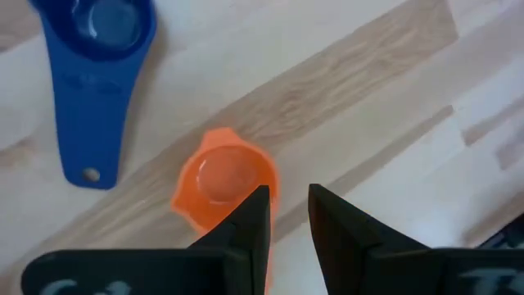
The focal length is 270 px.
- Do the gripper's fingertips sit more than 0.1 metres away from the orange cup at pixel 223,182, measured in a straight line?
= No
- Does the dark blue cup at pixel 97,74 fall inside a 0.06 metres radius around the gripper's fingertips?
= No
